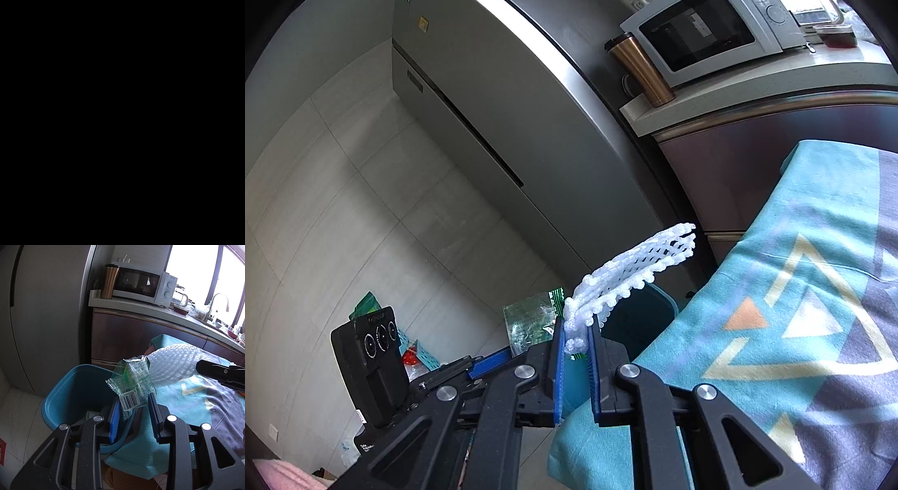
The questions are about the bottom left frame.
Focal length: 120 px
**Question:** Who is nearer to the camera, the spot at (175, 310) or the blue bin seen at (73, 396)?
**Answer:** the blue bin seen at (73, 396)

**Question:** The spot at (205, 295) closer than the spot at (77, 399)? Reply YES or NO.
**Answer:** NO

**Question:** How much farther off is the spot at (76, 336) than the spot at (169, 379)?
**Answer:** about 37.4 centimetres

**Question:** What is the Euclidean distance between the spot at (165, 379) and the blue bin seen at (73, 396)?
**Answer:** about 26.5 centimetres

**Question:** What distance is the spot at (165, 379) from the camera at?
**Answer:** about 14.6 centimetres

